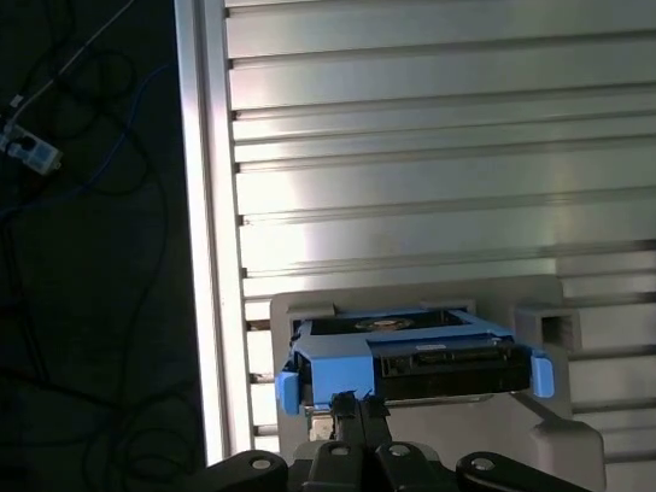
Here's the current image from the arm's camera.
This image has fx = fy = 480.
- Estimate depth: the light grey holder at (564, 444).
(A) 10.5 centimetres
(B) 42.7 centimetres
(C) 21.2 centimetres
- (C) 21.2 centimetres
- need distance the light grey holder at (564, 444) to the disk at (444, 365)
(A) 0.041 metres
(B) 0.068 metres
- (B) 0.068 metres
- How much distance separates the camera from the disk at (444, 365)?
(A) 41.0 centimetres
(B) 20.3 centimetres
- (B) 20.3 centimetres
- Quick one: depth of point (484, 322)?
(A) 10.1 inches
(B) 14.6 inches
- (A) 10.1 inches
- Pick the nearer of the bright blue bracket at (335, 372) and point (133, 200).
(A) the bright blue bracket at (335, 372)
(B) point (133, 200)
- (A) the bright blue bracket at (335, 372)
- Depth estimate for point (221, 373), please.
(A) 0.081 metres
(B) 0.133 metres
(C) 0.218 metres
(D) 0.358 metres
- (D) 0.358 metres
